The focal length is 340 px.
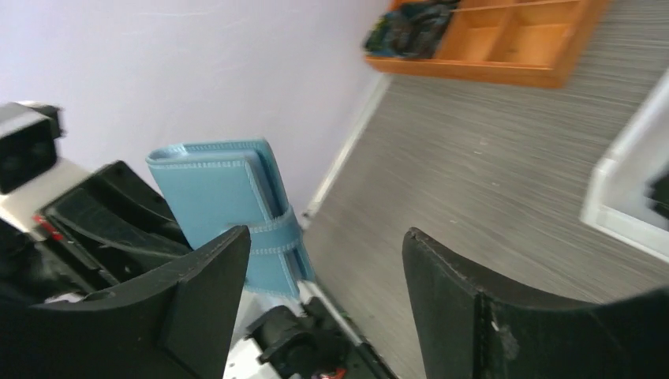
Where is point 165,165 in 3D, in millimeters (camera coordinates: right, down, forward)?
(-90, -16, 186)

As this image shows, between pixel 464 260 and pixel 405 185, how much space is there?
453 mm

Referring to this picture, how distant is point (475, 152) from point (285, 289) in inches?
14.43

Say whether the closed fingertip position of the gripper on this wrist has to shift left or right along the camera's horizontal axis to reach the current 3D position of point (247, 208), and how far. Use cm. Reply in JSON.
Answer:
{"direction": "left", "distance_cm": 4.2}

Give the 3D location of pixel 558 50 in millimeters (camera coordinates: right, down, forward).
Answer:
(263, -164, 388)

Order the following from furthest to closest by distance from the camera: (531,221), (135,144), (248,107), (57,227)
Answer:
1. (248,107)
2. (135,144)
3. (531,221)
4. (57,227)

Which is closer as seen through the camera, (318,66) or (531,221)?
(531,221)

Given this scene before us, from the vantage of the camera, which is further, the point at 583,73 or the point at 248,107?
the point at 248,107

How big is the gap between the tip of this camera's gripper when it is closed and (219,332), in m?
0.058

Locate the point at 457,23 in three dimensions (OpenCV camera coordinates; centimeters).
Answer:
(19.4, -26.1, 51.9)

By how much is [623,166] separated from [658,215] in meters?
0.066

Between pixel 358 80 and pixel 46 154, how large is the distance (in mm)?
589

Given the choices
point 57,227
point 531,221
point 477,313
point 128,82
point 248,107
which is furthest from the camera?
point 248,107

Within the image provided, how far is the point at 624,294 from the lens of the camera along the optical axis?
1.049 ft

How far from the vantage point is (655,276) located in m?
0.309

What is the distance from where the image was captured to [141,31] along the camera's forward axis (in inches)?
19.39

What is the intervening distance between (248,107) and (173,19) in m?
0.178

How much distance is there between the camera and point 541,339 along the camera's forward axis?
53 millimetres

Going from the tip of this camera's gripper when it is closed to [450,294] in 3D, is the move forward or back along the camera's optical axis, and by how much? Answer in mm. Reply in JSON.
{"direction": "back", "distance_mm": 58}

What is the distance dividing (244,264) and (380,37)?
1.921ft

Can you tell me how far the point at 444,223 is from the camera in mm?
478

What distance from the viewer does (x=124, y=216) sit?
9.36 inches

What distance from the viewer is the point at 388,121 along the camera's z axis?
2.031ft

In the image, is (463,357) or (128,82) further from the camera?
(128,82)

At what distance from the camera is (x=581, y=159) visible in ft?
1.244

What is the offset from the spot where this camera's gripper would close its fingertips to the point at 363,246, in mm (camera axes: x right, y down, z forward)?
(58, 71, 424)

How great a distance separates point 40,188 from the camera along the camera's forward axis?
216 mm
